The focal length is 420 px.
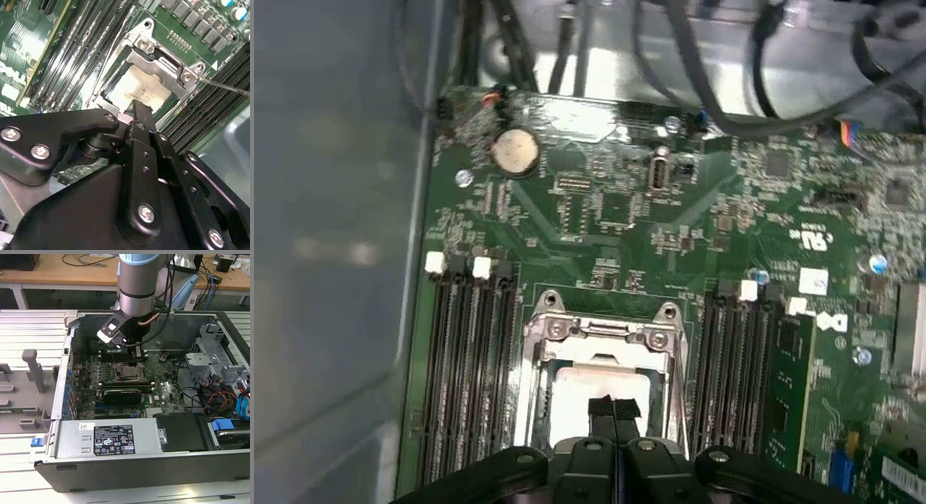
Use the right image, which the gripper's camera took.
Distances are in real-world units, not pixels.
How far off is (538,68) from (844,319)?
19.5cm

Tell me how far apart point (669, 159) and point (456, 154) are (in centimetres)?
10.0

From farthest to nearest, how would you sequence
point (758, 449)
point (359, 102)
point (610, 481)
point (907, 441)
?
point (758, 449)
point (907, 441)
point (359, 102)
point (610, 481)

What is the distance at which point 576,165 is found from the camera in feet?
0.65

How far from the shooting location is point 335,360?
0.14 meters

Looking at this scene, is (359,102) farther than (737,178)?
No

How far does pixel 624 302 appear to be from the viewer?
0.643 feet

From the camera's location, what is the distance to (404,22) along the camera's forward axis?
0.16 m

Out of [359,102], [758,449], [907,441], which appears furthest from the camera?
[758,449]

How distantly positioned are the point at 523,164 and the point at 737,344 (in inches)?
5.09

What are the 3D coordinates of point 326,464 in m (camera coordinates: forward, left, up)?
(0.142, 0.091, -0.072)

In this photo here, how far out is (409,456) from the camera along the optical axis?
19.3cm

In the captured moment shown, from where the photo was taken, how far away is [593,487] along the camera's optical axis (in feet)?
0.29

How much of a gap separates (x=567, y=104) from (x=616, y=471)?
15.7 centimetres

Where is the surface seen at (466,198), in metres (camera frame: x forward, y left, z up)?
(0.196, 0.058, 0.027)

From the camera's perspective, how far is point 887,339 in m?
0.20

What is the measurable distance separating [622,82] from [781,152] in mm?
85

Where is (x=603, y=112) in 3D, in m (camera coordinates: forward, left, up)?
(0.197, -0.006, 0.068)

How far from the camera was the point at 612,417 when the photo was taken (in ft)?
0.47

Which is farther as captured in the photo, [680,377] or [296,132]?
[680,377]

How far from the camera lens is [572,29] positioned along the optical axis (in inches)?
8.32

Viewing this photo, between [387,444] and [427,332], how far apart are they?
2.15 inches

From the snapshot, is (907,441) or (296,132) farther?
(907,441)
